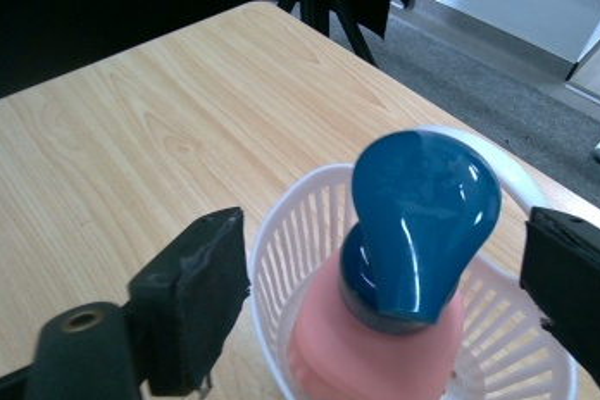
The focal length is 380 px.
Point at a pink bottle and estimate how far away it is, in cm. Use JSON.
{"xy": [378, 328], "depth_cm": 11.5}
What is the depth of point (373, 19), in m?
1.317
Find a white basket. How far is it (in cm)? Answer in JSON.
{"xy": [512, 375], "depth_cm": 17.2}
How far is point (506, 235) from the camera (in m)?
0.276
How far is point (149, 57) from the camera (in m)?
0.380
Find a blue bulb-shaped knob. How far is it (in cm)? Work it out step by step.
Location: (426, 193)
Edges: (354, 202), (470, 260)
Size in pixels = sqrt((470 - 354)^2 + (260 - 202)^2) = 130 px
True size: about 2.6 cm
Depth = focal length * true size / size in pixels = 380 * 2.6 / 130 = 7.6 cm
